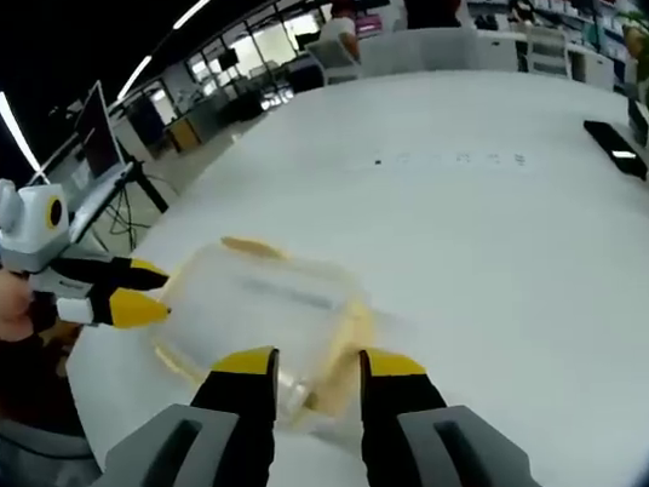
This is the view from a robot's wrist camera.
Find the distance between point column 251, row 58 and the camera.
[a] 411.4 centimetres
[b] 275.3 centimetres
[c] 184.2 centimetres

a

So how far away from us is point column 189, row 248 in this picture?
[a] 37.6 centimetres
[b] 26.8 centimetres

a

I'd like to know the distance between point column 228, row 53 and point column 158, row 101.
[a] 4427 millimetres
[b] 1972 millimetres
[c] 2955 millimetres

b

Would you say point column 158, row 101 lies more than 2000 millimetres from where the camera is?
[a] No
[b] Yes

b

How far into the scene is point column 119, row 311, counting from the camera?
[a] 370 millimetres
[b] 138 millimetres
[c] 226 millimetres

b

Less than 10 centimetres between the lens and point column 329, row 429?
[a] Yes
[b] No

b

